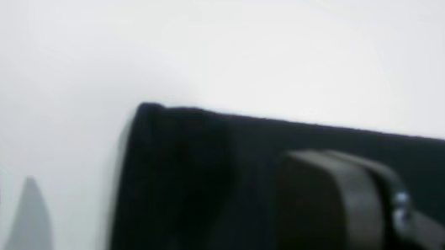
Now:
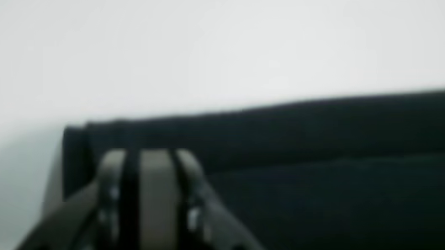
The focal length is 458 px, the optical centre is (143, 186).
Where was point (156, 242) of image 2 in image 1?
moved
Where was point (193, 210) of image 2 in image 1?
on the gripper
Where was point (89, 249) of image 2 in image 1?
on the gripper
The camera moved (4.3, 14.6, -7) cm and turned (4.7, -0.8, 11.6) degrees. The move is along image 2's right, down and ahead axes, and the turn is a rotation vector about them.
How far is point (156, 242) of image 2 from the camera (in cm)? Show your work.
Same point in image 1: it moved, so can't triangulate
Estimated depth ≈ 9.9 cm
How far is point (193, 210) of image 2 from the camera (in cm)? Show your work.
Same point in image 1: it moves with the camera, so can't triangulate
Estimated depth ≈ 9.8 cm
